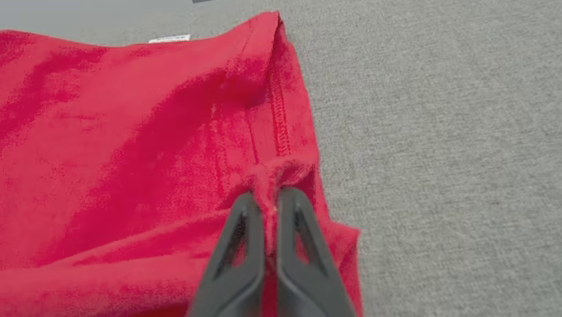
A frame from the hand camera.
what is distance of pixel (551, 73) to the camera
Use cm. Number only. 20.7
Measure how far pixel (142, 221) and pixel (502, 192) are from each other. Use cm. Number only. 12.7
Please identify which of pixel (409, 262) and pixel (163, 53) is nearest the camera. pixel (409, 262)
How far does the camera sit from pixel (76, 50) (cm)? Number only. 24.5
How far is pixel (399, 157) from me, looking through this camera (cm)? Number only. 18.1
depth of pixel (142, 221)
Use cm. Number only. 17.0
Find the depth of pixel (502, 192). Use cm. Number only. 16.3
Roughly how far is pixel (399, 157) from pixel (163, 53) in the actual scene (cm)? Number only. 13.5
